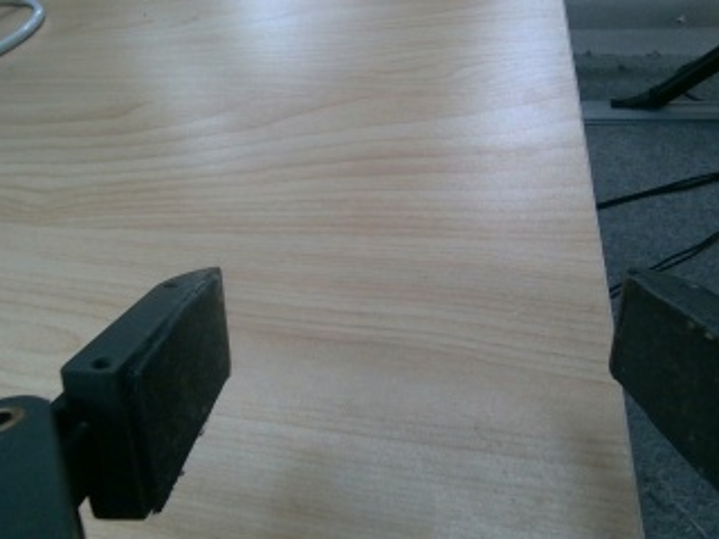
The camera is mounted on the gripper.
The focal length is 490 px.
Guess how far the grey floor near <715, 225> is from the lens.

The depth of the grey floor near <715, 225> is 1019 mm.

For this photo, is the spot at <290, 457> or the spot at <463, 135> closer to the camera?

Checking the spot at <290, 457> against the spot at <463, 135>, the one with less depth is the spot at <290, 457>.

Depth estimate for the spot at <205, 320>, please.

In camera coordinates, the spot at <205, 320> has a depth of 91 mm.

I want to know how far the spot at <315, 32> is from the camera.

Looking through the camera, the spot at <315, 32> is about 267 mm away.

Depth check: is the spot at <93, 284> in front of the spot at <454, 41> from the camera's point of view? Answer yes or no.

Yes

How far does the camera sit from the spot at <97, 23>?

The spot at <97, 23> has a depth from the camera of 322 mm.

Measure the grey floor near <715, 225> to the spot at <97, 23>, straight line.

Measured point to point, the grey floor near <715, 225> and the spot at <97, 23> are 1175 mm apart.

